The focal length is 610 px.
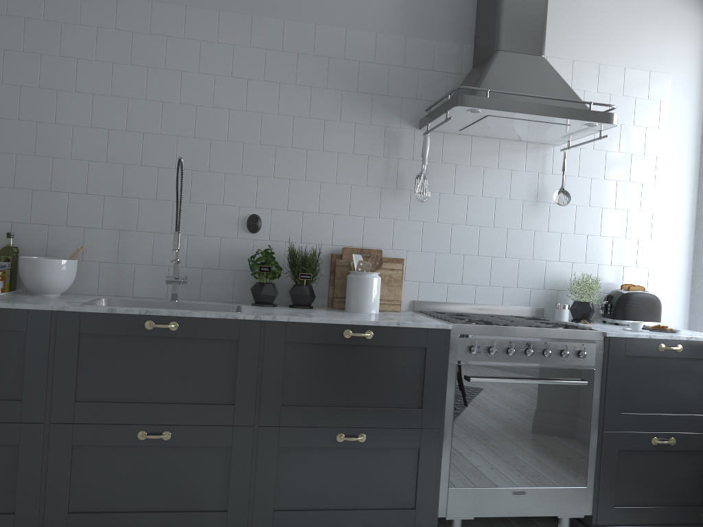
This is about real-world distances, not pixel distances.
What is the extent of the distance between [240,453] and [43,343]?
917 millimetres

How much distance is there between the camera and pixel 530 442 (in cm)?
285

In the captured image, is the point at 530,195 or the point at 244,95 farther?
the point at 530,195

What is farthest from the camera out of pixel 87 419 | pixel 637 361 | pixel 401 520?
pixel 637 361

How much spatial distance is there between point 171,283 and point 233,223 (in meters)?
0.45

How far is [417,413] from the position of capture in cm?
274

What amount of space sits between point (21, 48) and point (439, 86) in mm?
2136

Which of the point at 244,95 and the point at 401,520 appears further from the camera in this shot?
the point at 244,95

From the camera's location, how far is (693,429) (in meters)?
3.01

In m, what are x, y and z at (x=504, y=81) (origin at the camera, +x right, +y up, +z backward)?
(0.75, 0.90, -2.99)

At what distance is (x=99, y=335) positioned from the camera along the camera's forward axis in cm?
249

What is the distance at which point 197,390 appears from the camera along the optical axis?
2.56m

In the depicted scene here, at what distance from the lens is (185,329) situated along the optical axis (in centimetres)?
254

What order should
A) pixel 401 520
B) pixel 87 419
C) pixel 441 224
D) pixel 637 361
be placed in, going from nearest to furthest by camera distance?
pixel 87 419, pixel 401 520, pixel 637 361, pixel 441 224

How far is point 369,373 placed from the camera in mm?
2701

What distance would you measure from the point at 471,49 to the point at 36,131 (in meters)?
2.33

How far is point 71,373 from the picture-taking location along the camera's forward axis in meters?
2.46

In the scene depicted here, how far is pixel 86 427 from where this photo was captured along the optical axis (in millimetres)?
2473

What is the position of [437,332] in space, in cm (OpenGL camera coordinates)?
(39, -31, -275)

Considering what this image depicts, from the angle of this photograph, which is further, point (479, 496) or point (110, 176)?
point (110, 176)

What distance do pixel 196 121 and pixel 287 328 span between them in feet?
4.09

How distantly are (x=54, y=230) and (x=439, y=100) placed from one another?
6.63ft

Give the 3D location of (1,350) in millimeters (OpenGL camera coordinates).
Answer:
(-1390, -345, -2419)
